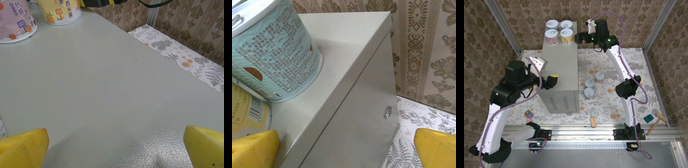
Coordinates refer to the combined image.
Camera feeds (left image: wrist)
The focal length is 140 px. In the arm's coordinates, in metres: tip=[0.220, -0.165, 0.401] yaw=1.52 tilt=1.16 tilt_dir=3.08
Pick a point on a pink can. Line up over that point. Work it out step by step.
Pink can: pixel (14, 21)
Spot straight below the gripper: (115, 149)
Offset right in the picture: about -0.147 m
Offset up in the picture: about 0.166 m
Picture right, in the arm's axes = (cos(yaw), sin(yaw)) = (cos(1.52), sin(1.52)) = (0.051, 0.999)
Picture up, in the arm's axes = (-sin(yaw), cos(yaw)) = (-0.999, 0.051)
Move = offset right * picture right + offset up * picture up = -0.147 * (0.051, 0.999) + 0.166 * (-0.999, 0.051) = (-0.173, -0.138) m
Target = tip + move = (0.220, -0.165) + (-0.173, -0.138) = (0.047, -0.303) m
Distance to move = sqrt((-0.173)^2 + (-0.138)^2) = 0.221 m
Lined up to begin with (within 0.02 m)? 0.221 >= 0.02, so no
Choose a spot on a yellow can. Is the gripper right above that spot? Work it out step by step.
Yellow can: pixel (61, 12)
Spot straight below the gripper: (115, 149)
Offset right in the picture: about -0.090 m
Offset up in the picture: about 0.212 m
Picture right, in the arm's axes = (cos(yaw), sin(yaw)) = (cos(1.52), sin(1.52)) = (0.051, 0.999)
Picture up, in the arm's axes = (-sin(yaw), cos(yaw)) = (-0.999, 0.051)
Move = offset right * picture right + offset up * picture up = -0.090 * (0.051, 0.999) + 0.212 * (-0.999, 0.051) = (-0.216, -0.079) m
Target = tip + move = (0.220, -0.165) + (-0.216, -0.079) = (0.004, -0.244) m
Distance to move = sqrt((-0.216)^2 + (-0.079)^2) = 0.230 m
Lined up (within 0.02 m)? 0.230 >= 0.02, so no
